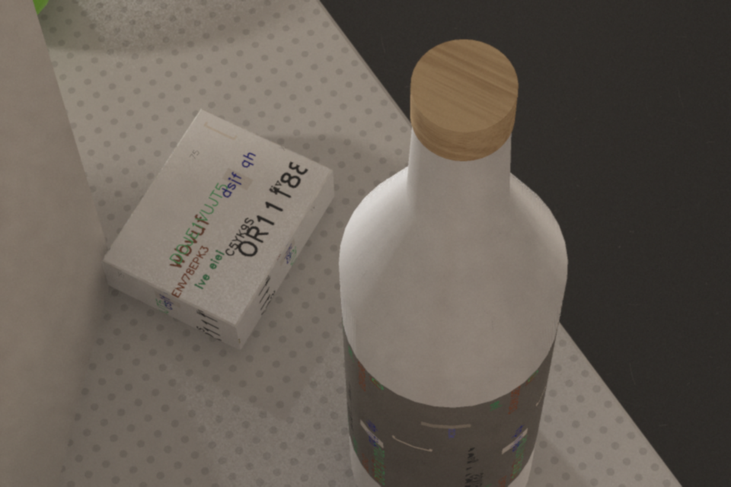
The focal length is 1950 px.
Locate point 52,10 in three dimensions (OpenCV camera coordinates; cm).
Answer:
(-14.6, -10.9, 91.4)

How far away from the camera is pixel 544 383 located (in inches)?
27.75

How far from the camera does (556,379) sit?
0.829 meters

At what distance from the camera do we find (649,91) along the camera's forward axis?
5.740 ft

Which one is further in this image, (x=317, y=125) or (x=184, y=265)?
(x=317, y=125)

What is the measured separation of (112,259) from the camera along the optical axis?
827 millimetres

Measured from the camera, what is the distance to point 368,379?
67.5 centimetres

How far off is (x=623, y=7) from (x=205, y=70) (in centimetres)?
95.3

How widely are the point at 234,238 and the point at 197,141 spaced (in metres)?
0.050

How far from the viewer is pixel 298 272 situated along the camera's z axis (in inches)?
33.58

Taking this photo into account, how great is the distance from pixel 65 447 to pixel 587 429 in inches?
8.61

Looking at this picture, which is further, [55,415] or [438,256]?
[55,415]

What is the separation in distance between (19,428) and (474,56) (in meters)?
0.274

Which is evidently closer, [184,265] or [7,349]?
[7,349]

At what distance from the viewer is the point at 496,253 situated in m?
0.604

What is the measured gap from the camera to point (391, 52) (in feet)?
5.811

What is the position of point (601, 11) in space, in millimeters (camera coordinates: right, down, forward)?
(217, -212, 1787)

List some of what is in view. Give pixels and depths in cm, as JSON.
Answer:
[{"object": "box", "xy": [219, 228], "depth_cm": 83.3}]
